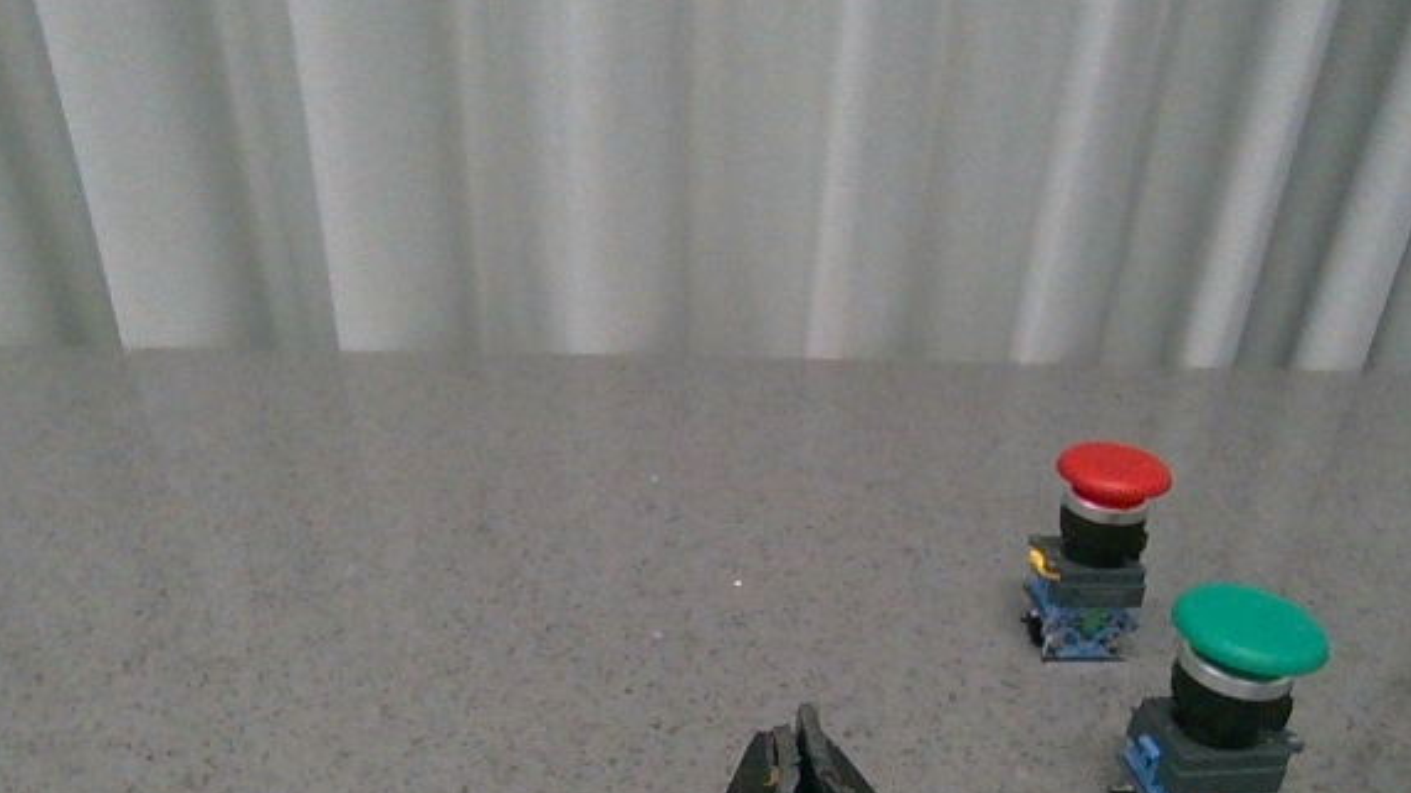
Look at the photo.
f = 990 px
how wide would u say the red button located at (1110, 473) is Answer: 0.036m.
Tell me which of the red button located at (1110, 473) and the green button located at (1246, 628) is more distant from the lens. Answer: The red button.
